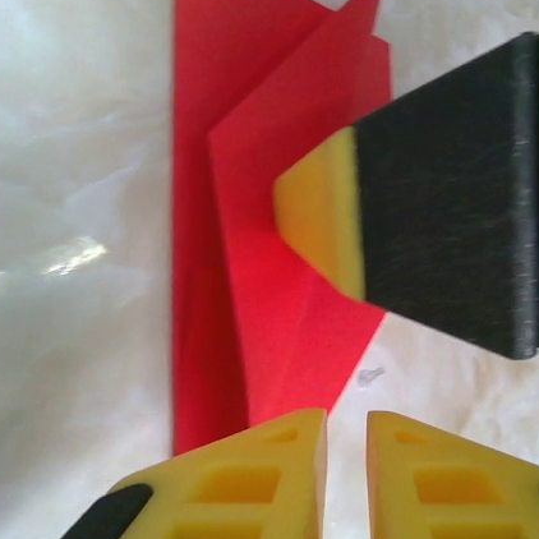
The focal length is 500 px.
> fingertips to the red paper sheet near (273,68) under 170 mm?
Yes.
